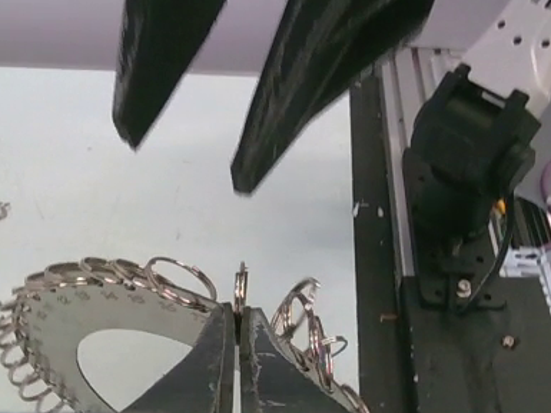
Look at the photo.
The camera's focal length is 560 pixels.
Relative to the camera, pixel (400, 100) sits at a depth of 27 inches.
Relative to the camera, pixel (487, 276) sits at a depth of 19 inches.
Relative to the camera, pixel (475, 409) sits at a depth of 16 inches.
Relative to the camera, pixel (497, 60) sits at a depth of 16 inches.
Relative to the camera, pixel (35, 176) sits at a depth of 22 inches.
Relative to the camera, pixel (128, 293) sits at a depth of 6 inches.
